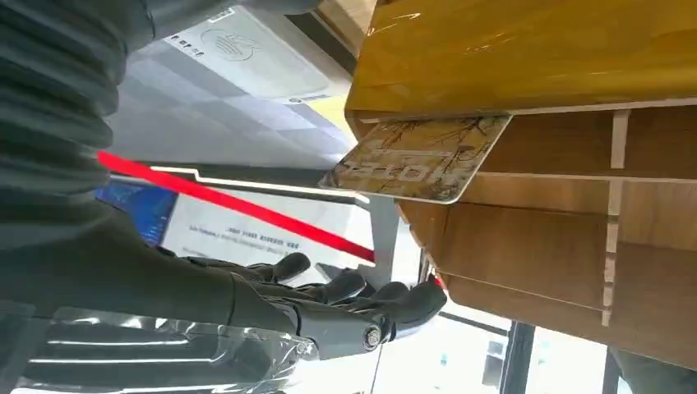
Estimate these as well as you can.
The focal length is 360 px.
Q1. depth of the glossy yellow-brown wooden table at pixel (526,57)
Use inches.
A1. I'd estimate 4.6 in.

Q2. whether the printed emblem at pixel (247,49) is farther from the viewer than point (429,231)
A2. nope

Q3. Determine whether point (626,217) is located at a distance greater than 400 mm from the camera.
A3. nope

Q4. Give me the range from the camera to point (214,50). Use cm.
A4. Maybe 20.6 cm.

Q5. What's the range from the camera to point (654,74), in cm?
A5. Around 9.4 cm.

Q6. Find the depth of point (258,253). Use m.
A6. Maybe 3.527 m.

